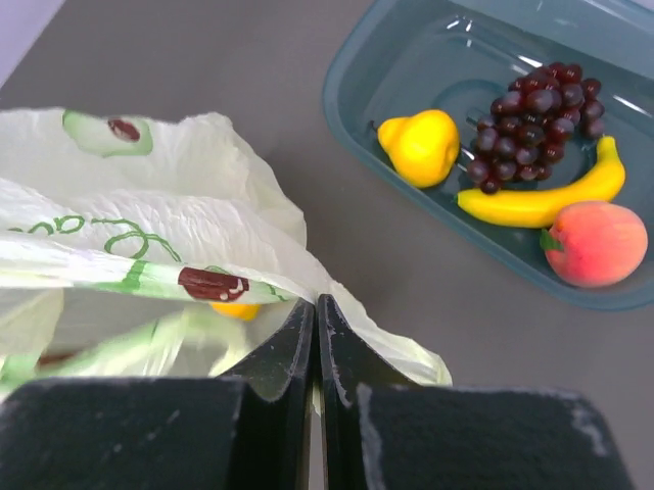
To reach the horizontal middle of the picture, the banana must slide left.
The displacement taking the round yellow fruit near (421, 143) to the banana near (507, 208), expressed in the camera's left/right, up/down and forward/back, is 0.085 m right, 0.061 m down and 0.008 m forward.
